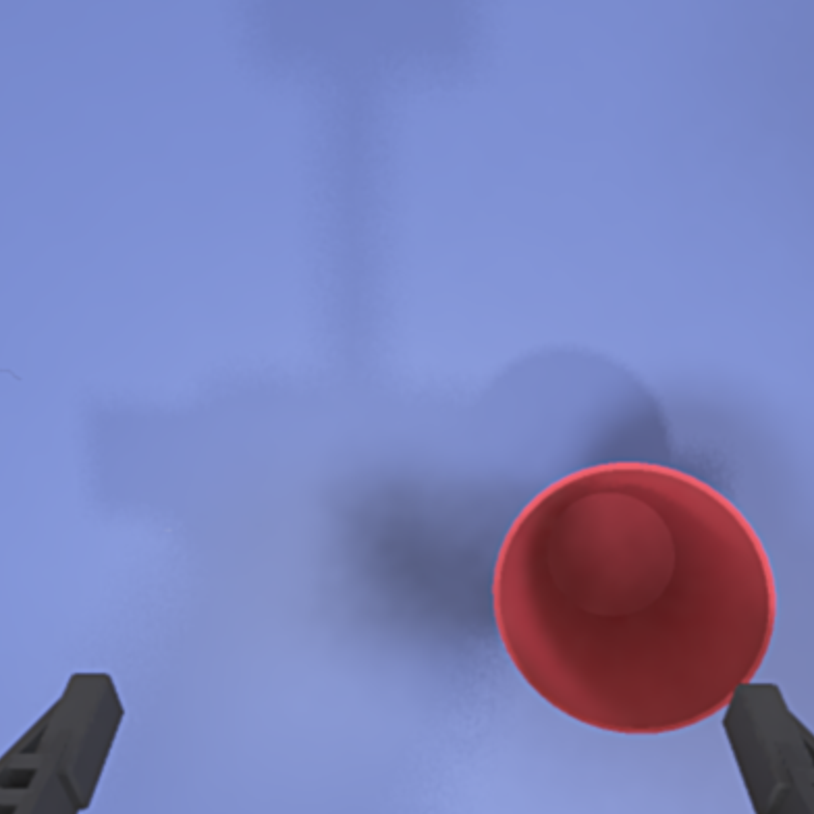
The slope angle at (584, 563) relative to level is 0 deg.
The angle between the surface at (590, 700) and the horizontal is 84 deg.
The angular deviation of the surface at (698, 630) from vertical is 11 deg.
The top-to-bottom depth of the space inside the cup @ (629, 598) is 4.9 cm.
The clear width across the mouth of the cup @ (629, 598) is 4.8 cm.
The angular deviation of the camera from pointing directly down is 11 deg.
